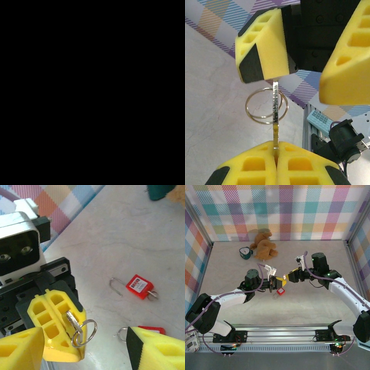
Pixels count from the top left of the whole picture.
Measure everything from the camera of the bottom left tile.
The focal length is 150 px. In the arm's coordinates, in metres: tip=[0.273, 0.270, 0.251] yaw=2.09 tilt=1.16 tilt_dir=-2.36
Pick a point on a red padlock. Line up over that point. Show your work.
Red padlock: pixel (139, 286)
Going straight down, the gripper lands at: (159, 367)
Gap right in the picture: about 0.006 m, after correcting for the viewing angle (in raw pixels, the point is left of the landing spot)
Gap up in the picture: about 0.149 m
Picture right, in the arm's axes = (cos(yaw), sin(yaw)) = (cos(2.09), sin(2.09)) = (-0.496, 0.868)
Picture up, in the arm's axes = (-sin(yaw), cos(yaw)) = (-0.868, -0.496)
Move = gap right * picture right + gap up * picture up = 0.006 * (-0.496, 0.868) + 0.149 * (-0.868, -0.496) = (-0.132, -0.069) m
New position = tip + move = (0.273, 0.270) + (-0.132, -0.069) = (0.141, 0.201) m
Length of the move = sqrt((-0.132)^2 + (-0.069)^2) = 0.149 m
Already lined up (within 0.02 m)? 0.149 >= 0.02, so no
